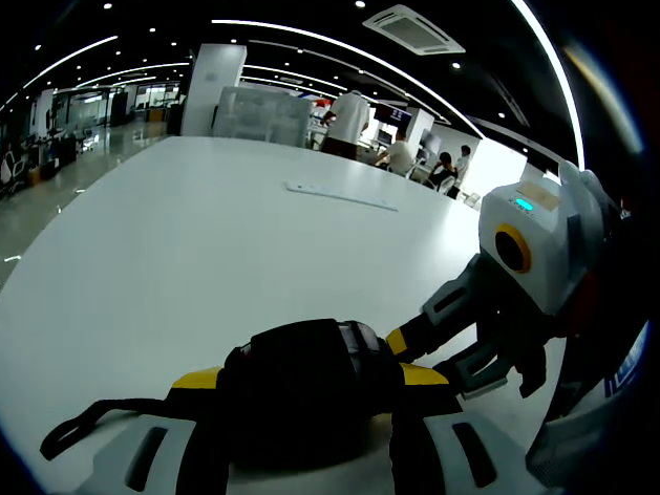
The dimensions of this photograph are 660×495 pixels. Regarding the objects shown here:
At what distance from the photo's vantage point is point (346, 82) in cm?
516.7

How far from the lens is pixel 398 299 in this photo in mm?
252

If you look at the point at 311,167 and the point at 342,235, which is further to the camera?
the point at 311,167

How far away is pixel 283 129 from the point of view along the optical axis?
0.956 metres

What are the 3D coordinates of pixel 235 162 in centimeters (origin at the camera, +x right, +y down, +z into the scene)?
(-24.2, -22.6, 51.4)

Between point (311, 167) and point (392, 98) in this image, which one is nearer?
point (311, 167)

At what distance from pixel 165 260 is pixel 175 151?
51.7cm

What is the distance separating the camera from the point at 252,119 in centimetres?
88.6

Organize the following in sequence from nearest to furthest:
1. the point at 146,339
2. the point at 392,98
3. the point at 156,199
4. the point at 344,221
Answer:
1. the point at 146,339
2. the point at 156,199
3. the point at 344,221
4. the point at 392,98

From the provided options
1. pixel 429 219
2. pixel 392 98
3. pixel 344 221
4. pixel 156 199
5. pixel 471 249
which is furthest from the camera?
pixel 392 98

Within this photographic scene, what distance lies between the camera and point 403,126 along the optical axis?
3282mm

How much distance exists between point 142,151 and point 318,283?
687mm

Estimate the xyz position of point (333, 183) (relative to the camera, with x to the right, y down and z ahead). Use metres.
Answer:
(0.009, -0.171, 0.574)

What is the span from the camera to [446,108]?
14.277 feet

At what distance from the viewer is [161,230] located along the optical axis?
8.49 inches

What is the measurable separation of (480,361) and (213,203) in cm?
36.4

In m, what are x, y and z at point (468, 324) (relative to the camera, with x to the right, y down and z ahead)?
(0.106, 0.056, 0.137)

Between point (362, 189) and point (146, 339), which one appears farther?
point (362, 189)

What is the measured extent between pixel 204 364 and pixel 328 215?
1.020 feet

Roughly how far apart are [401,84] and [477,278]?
5732 mm

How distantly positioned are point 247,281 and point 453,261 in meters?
0.397

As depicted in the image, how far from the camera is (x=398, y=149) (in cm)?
294.6

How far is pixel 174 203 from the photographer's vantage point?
271 mm
